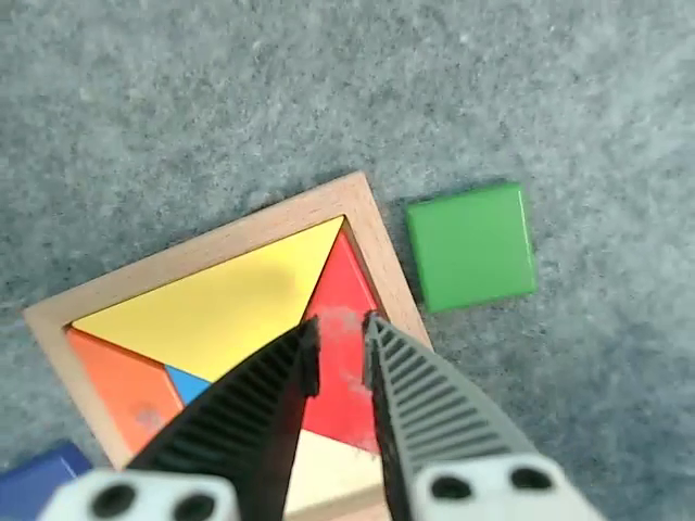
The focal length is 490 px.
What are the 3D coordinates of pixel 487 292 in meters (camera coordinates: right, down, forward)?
(0.045, 0.010, 0.156)

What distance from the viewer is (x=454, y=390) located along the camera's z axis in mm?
96

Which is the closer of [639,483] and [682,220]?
[682,220]

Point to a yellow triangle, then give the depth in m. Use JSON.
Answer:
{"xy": [224, 306], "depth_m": 0.159}

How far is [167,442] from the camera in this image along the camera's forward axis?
84 mm

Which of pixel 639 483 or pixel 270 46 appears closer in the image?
pixel 270 46

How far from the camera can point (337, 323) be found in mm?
158

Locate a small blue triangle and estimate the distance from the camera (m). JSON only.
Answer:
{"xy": [187, 382], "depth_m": 0.166}

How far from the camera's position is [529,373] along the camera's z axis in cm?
17.1

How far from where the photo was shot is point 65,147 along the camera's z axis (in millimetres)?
159

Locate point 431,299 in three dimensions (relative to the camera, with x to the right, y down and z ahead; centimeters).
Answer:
(2.7, 1.2, 15.8)

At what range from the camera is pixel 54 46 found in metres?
0.151

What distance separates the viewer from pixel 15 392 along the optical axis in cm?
18.2

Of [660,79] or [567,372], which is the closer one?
[660,79]

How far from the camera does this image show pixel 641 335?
166 mm

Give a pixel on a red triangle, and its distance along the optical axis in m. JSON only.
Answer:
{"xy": [344, 380], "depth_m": 0.161}

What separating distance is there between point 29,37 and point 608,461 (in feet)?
0.790

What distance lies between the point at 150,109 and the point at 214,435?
11.1 cm

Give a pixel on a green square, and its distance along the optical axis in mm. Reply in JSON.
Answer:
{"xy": [470, 245], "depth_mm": 152}

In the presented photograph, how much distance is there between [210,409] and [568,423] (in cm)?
13.7

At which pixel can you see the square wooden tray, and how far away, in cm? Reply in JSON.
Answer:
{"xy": [376, 234], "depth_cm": 15.3}
